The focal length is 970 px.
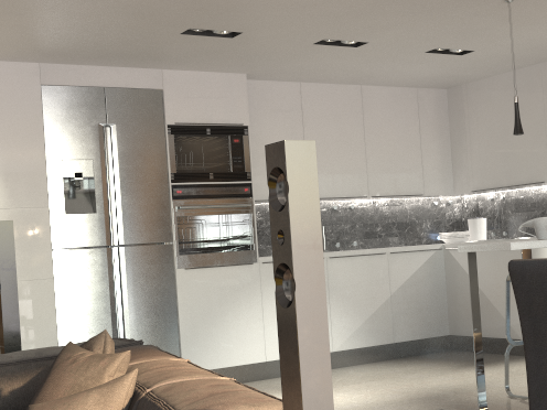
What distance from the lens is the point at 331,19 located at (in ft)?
20.7

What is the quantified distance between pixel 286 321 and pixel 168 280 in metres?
5.75

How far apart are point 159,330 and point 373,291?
190cm

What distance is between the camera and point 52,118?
750 centimetres

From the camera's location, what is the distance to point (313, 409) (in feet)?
6.70

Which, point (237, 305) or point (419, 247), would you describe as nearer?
point (237, 305)

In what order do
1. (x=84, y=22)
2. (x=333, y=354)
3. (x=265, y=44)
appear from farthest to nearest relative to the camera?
(x=333, y=354) > (x=265, y=44) > (x=84, y=22)

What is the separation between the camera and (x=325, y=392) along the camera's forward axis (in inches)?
80.9

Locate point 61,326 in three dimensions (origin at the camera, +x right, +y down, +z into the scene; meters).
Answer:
(-1.48, 0.88, 7.42)

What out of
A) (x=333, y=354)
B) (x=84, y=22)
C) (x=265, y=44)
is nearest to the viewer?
(x=84, y=22)

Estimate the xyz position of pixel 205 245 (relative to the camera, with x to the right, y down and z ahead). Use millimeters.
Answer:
(-515, 318, 7922)

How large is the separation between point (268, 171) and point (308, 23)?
444 centimetres

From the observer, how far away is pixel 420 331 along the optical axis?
8.71 meters

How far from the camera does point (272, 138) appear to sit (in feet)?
27.9

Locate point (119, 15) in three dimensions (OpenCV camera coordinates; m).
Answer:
(-0.88, -1.12, 6.13)

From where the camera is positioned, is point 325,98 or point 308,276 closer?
point 308,276

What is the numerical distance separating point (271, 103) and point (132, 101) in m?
1.29

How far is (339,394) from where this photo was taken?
272 inches

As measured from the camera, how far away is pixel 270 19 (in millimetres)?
6287

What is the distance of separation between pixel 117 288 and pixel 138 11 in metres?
2.42

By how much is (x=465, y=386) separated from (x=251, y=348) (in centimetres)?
201

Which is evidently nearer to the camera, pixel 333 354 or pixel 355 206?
pixel 333 354

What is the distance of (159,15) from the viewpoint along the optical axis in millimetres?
6147
